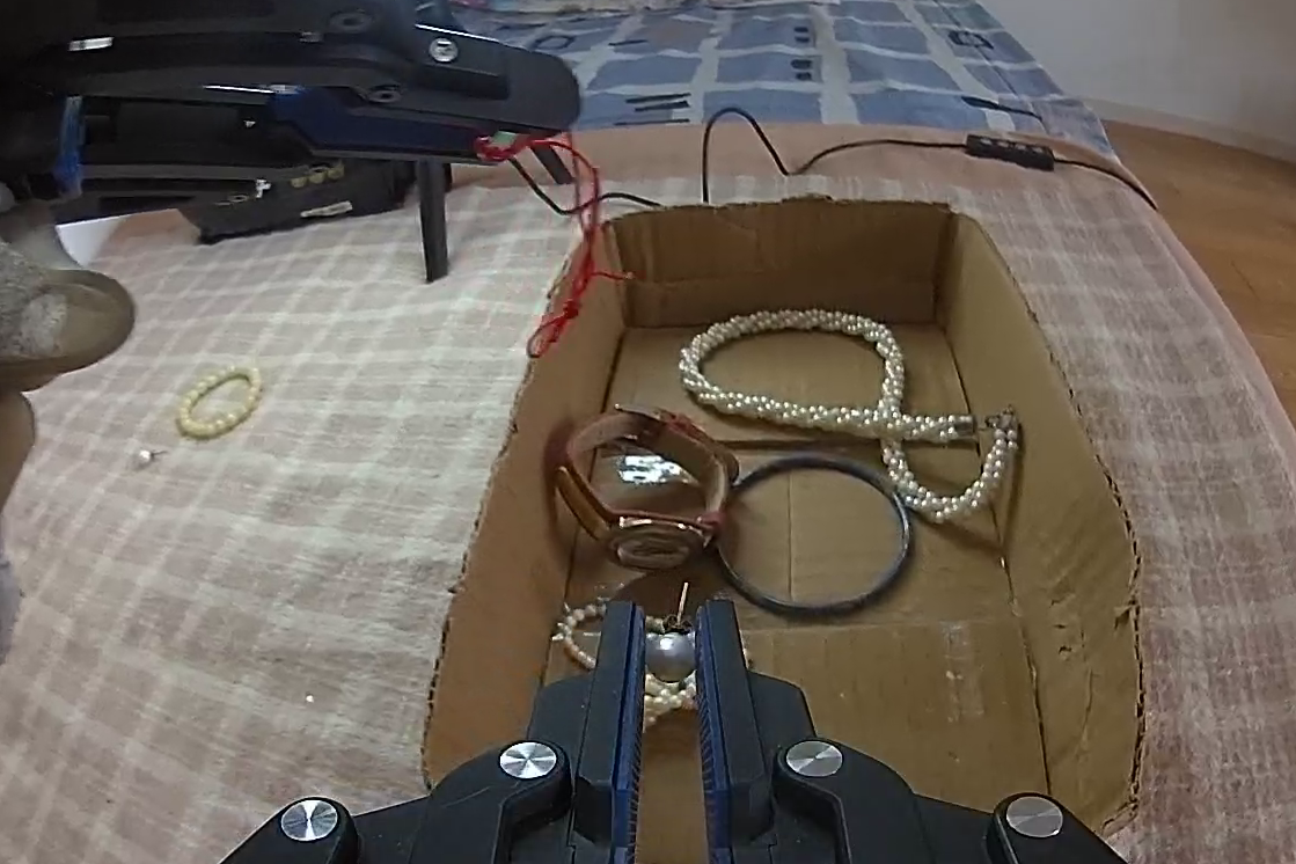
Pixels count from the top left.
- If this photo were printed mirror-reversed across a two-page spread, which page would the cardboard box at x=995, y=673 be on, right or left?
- Left
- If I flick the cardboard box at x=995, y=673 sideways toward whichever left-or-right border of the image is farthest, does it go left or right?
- Left
